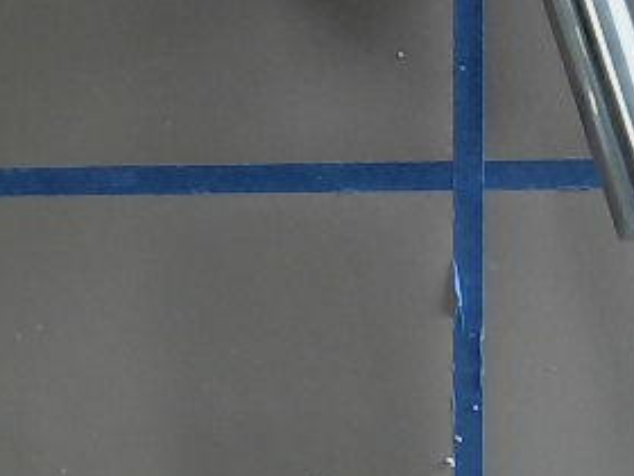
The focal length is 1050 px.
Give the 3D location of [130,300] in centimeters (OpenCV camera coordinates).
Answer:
(-6.4, 2.1, 37.3)

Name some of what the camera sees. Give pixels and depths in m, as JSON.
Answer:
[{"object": "metal scoop", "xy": [596, 28], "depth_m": 0.233}]

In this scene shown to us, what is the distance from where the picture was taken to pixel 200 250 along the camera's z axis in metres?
0.368

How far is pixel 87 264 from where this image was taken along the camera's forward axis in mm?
377

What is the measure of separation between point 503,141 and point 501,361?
73 mm

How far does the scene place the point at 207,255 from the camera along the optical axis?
14.45 inches

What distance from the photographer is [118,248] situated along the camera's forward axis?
14.74 inches

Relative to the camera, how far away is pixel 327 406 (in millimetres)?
357

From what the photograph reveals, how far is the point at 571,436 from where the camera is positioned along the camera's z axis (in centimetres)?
33.8

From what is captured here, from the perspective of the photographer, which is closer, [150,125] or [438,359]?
[438,359]

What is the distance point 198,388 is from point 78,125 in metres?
0.101

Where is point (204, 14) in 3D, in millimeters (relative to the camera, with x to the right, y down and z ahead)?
(-38, -77, 368)

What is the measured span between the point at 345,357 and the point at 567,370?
2.93 inches

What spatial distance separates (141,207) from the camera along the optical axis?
373 millimetres

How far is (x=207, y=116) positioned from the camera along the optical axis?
0.368 meters

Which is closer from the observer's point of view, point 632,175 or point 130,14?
point 632,175

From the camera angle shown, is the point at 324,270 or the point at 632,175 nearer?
the point at 632,175

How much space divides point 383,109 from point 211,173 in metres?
0.063
